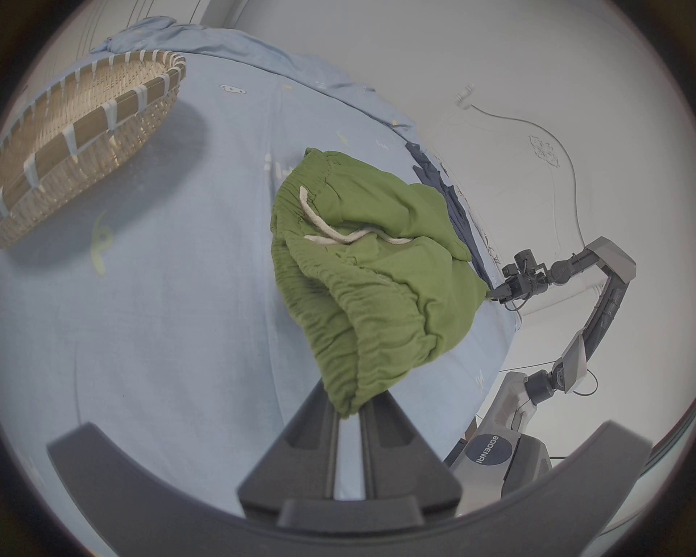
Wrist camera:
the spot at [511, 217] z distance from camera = 28.6 inches
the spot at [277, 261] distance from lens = 4.7 inches
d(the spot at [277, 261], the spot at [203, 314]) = 2.5 inches
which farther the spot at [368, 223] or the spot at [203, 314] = the spot at [368, 223]
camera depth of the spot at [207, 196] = 5.2 inches
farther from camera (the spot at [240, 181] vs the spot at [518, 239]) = the spot at [518, 239]
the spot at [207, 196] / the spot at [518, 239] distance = 43.9 inches
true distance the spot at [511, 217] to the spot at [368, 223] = 39.1 inches
